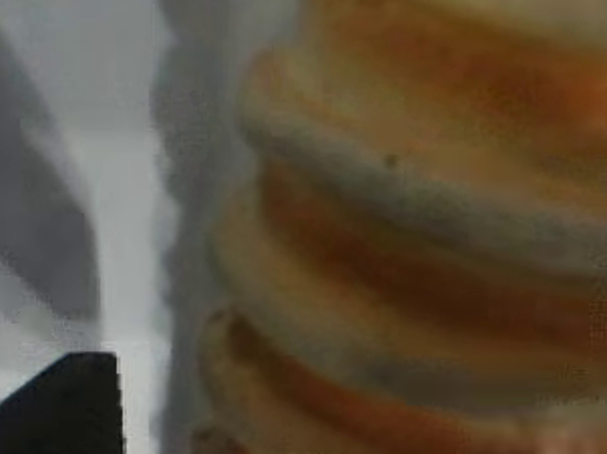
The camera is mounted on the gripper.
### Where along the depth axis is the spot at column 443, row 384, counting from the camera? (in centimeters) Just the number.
8.6

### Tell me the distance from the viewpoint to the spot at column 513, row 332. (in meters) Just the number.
0.086

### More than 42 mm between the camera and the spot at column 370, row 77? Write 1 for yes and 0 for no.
1

